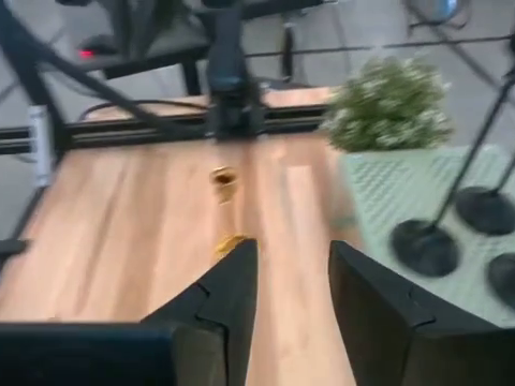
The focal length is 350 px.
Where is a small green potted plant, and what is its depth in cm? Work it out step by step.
Location: (385, 116)
Edge pixels: (329, 107), (441, 101)
Size in pixels = sqrt((441 - 329)**2 + (107 - 101)**2) = 112 px
True size ~ 15.0 cm
Depth = focal length * true size / size in pixels = 350 * 15.0 / 112 = 46.9 cm
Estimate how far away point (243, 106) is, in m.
0.71
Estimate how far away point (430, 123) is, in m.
0.46
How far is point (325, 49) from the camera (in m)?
2.86
